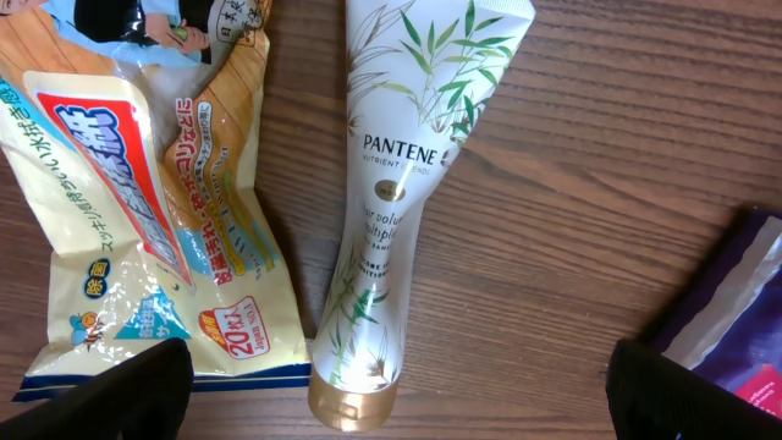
Which direction, left or right, must x grow across the image so that the tube at <433, 48> gets a larger x than the packet at <131, 84>?
1. left
2. right
-> 2
Seen from the reverse side of a transparent slide of this photo, which side of the tube at <433, 48> is the packet at <131, 84> on: left or right?
1. left
2. right
-> 2
